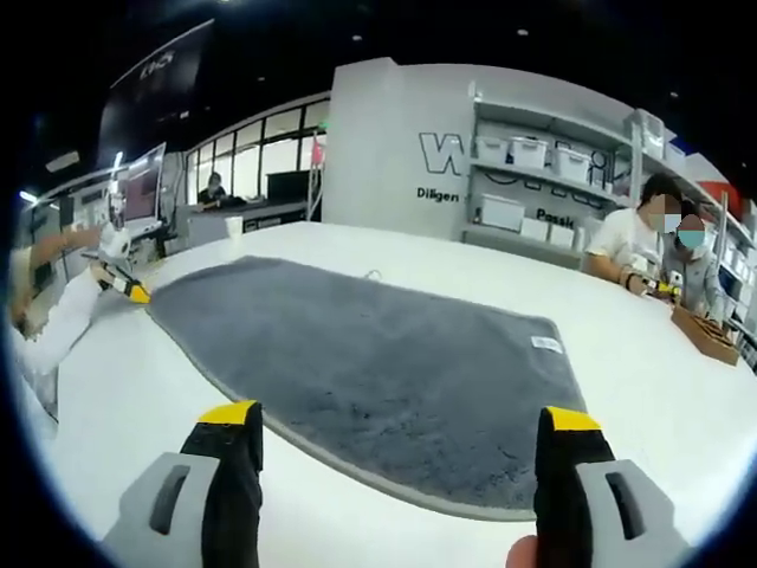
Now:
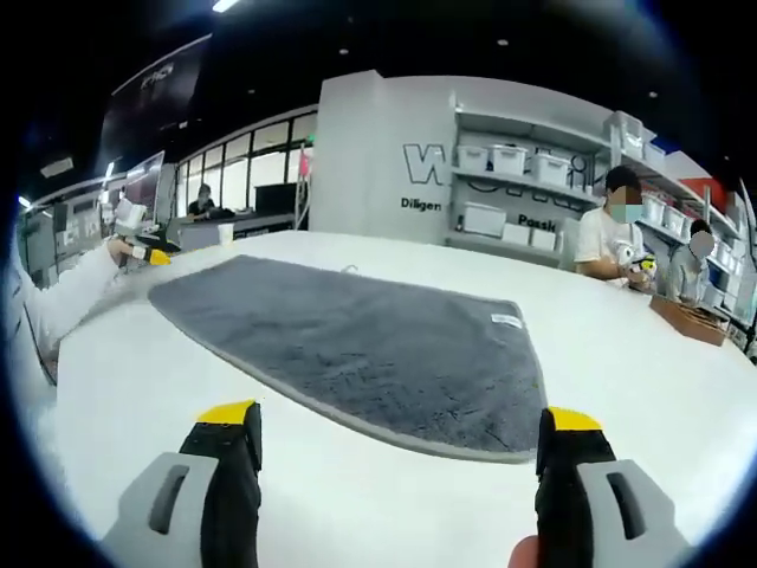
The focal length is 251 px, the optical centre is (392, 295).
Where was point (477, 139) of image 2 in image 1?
[496, 129]
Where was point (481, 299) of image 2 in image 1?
[517, 316]
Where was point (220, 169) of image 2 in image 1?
[231, 157]
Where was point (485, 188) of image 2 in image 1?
[504, 180]
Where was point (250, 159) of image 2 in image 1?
[261, 146]
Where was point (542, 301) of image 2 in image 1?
[576, 315]
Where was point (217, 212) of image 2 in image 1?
[227, 200]
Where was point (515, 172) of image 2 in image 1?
[535, 165]
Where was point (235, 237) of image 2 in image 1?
[246, 227]
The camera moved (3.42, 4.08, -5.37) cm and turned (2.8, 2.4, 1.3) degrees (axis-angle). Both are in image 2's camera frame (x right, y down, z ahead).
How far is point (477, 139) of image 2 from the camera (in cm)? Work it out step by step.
In image 1: (496, 129)
Lens distortion: too large to triangulate
Estimated depth ~ 213.1 cm
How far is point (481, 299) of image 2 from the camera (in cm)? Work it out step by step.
In image 1: (517, 316)
Lens distortion: too large to triangulate
Estimated depth ~ 45.1 cm
